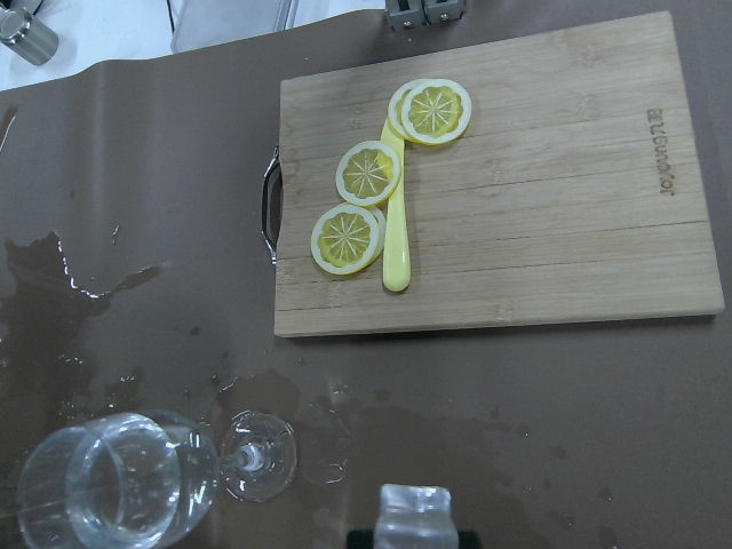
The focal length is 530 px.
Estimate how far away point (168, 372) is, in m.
0.47
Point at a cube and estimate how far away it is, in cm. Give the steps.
Pixel: (415, 509)
Endpoints: (378, 516), (451, 516)
Size in pixels = 451 - 378 = 73 px
Physical size ≈ 2.1 cm
Distance = focal length × physical size / size in pixels = 530 × 2.1 / 73 = 15.2 cm
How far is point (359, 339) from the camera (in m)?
0.43
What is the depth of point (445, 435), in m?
0.40
